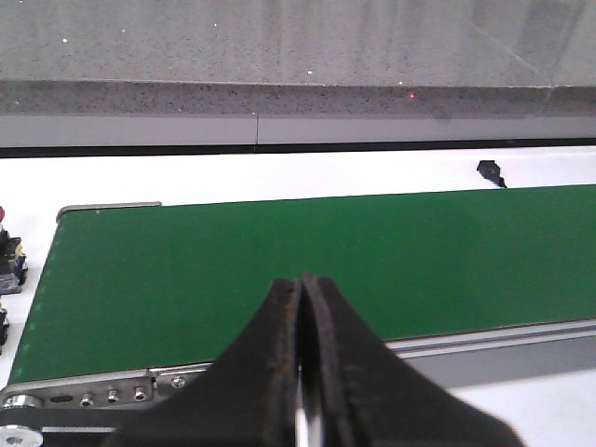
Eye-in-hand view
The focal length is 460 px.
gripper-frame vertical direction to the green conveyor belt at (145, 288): Down.
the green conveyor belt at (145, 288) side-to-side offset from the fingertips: Left: 10.3 cm.
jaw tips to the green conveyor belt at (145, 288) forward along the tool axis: 18.4 cm.
